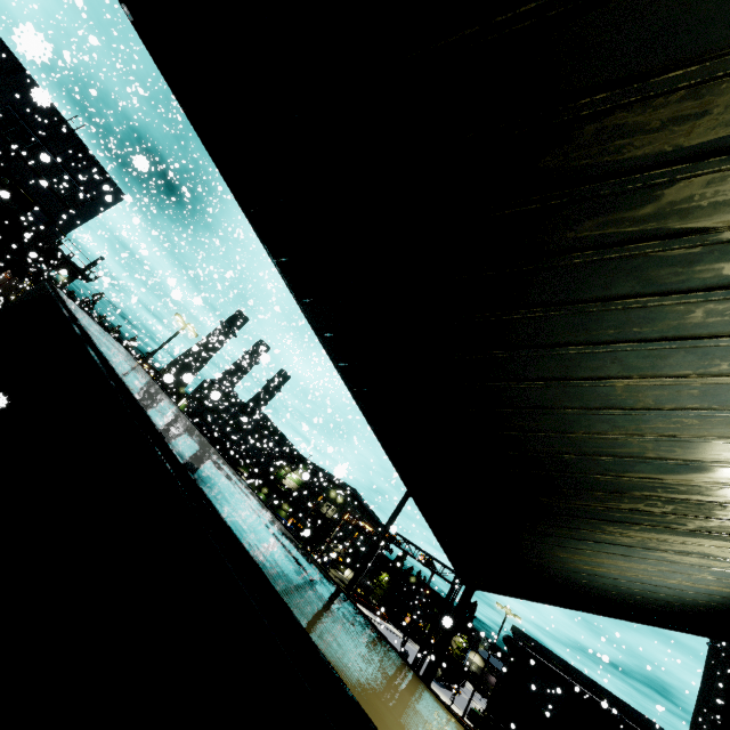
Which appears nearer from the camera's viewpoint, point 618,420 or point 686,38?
point 686,38

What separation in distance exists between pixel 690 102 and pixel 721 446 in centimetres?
347

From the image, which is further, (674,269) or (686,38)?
(674,269)

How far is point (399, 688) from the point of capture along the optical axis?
2549 mm

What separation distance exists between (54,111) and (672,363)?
40.0m

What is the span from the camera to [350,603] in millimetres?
4098

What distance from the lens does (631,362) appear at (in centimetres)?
323

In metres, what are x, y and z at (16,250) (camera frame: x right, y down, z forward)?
(-26.12, -8.59, 27.36)

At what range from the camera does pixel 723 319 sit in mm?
2729

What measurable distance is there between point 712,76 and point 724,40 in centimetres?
14

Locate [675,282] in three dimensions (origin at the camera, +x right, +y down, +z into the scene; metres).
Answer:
(2.22, -0.59, 2.61)

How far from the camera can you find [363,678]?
6.70 ft

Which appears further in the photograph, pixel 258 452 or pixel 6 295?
pixel 258 452

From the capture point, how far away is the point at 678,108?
1.93 metres

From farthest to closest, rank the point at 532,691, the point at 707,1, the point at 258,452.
the point at 258,452, the point at 532,691, the point at 707,1

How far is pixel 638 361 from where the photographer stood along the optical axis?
126 inches

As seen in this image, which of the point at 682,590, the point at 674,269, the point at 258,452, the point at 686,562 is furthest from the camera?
the point at 258,452

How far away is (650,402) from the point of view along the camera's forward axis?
353 centimetres

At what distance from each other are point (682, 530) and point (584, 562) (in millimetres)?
2375

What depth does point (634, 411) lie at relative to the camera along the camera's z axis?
144 inches

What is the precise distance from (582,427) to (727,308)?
5.89 ft

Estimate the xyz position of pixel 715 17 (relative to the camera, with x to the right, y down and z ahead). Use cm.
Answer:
(160, -159, 167)

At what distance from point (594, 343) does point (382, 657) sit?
125 inches
